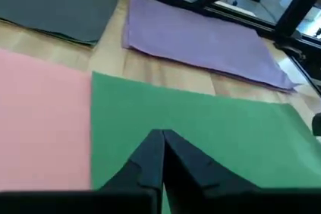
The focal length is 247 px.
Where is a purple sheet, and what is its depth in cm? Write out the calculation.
Location: (203, 36)
Edge pixels: (128, 18), (277, 63)
Span in pixels = sqrt((277 - 128)^2 + (63 - 18)^2) = 156 px
True span: about 29.9 cm
Depth = focal length * true span / span in pixels = 247 * 29.9 / 156 = 47.3 cm
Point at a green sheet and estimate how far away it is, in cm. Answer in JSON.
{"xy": [217, 135], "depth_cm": 27.9}
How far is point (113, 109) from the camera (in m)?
0.260
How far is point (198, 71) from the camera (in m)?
0.373
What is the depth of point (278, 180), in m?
0.257
